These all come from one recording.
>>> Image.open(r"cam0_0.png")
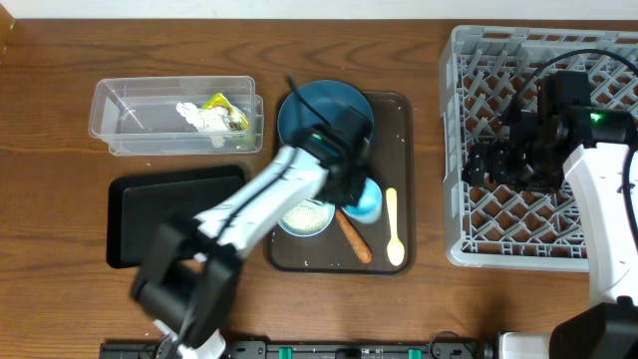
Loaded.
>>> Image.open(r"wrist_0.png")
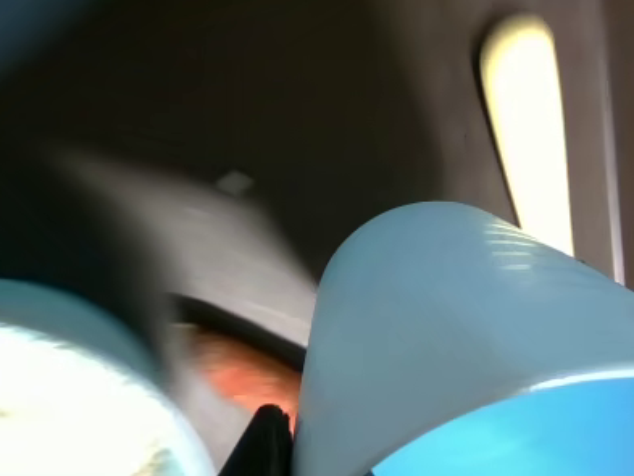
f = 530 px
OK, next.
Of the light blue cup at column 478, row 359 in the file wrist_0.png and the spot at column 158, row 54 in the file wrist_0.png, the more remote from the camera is the spot at column 158, row 54 in the file wrist_0.png.
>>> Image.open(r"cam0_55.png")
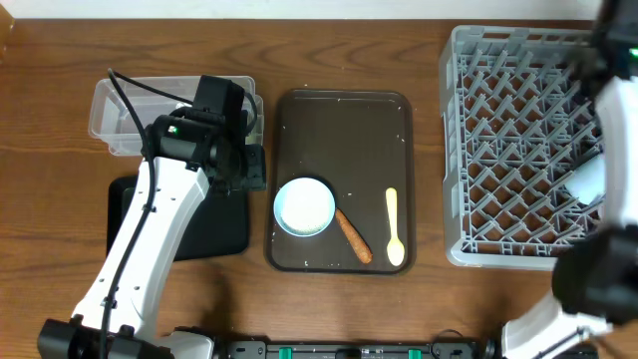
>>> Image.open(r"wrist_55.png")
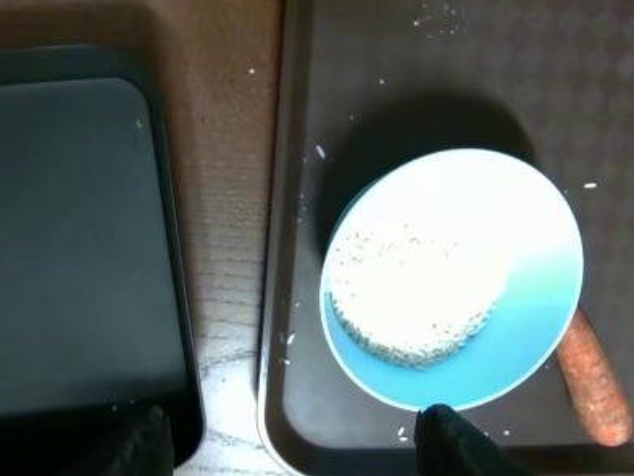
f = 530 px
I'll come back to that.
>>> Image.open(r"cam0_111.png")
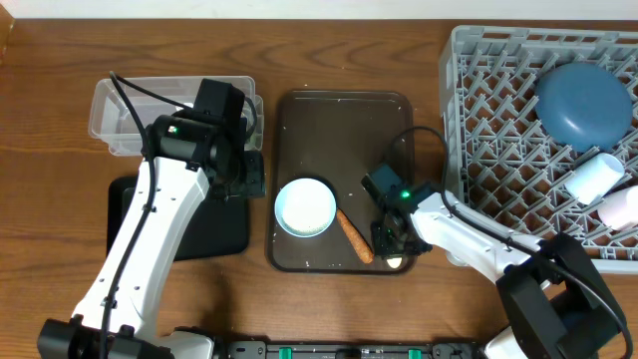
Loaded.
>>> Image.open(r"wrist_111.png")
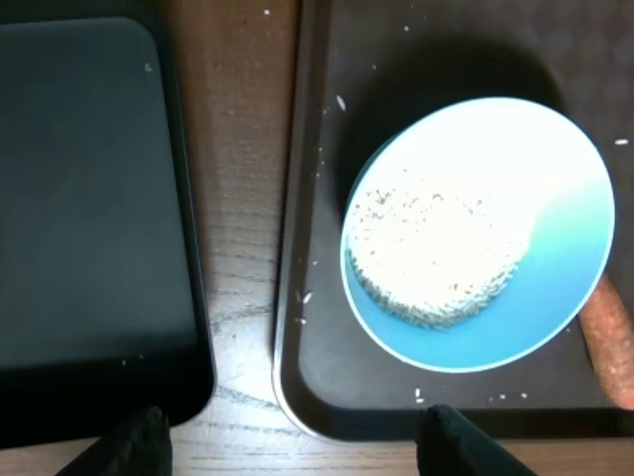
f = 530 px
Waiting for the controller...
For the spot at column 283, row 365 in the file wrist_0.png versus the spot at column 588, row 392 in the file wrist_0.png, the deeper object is the spot at column 283, row 365 in the file wrist_0.png.
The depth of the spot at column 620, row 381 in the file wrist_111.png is 29.0 cm.
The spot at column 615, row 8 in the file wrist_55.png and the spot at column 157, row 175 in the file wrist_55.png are 23.6 cm apart.
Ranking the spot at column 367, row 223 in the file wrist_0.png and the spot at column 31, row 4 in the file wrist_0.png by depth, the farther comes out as the spot at column 367, row 223 in the file wrist_0.png.
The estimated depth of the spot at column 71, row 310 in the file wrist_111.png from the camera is 24.8 cm.
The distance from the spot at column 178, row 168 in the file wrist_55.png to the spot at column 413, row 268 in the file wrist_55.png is 12.5 cm.
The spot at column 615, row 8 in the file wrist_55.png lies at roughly 26.4 cm from the camera.
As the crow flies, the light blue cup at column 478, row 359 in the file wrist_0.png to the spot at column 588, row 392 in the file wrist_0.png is 5.6 cm.
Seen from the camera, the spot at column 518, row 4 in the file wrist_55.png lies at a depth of 25.4 cm.
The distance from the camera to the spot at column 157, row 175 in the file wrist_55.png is 24.2 cm.
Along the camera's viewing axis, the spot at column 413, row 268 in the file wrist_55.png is 26.6 cm out.
